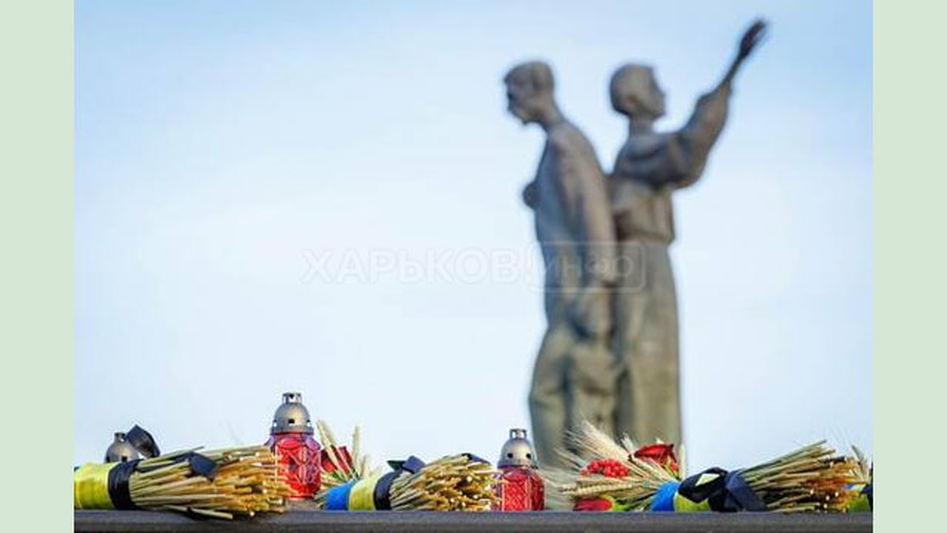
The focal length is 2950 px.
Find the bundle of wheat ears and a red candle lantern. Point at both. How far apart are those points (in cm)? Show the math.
Bundle of wheat ears: at (645, 475), depth ≈ 428.5 cm
Red candle lantern: at (296, 446), depth ≈ 423.1 cm
Offset in the image plane ≈ 50.6 cm
Depth offset = 428.5 - 423.1 = 5.4 cm
Straight-line distance = √(offset in the image plane² + depth offset²) = √(50.6² + 5.4²) = 50.9 cm
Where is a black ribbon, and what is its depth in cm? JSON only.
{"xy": [722, 492], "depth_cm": 412.1}
